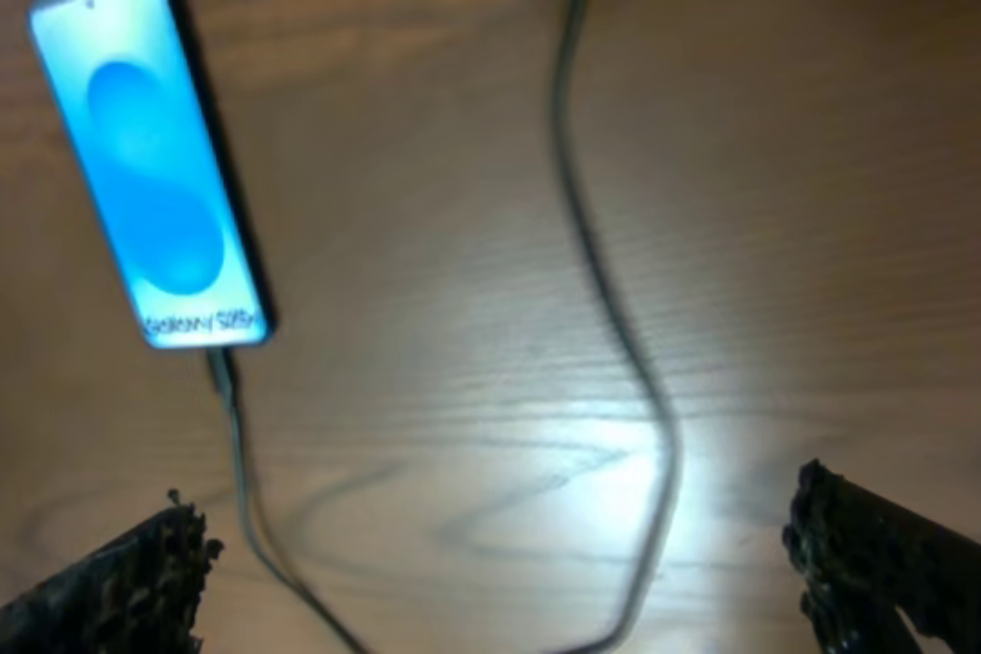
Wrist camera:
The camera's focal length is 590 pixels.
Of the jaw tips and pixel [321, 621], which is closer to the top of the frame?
the jaw tips
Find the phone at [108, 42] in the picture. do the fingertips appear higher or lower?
lower
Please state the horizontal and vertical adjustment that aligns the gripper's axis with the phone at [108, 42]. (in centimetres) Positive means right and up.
(-15.1, 7.7)
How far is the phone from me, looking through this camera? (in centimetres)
24.0
